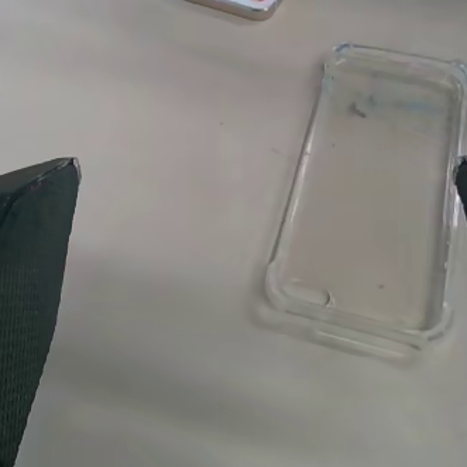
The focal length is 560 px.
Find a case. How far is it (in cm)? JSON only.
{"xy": [373, 196], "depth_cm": 20.8}
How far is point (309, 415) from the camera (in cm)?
16.4
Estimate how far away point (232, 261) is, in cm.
19.5
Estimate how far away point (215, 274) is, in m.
0.192
